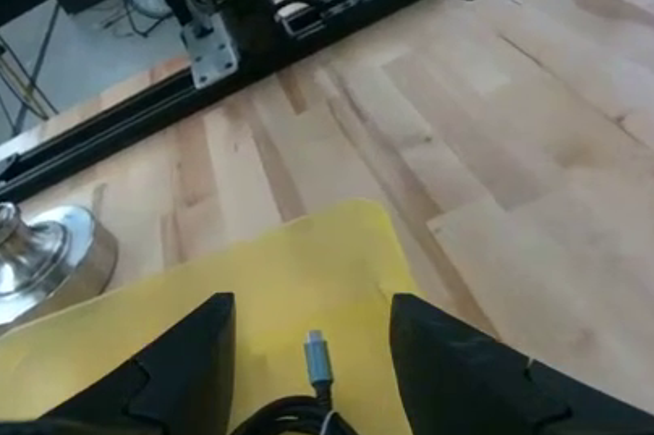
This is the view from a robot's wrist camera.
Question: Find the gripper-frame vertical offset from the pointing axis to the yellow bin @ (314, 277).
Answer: Shift 8.8 centimetres down.

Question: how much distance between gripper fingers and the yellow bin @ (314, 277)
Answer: That's about 22.3 centimetres.

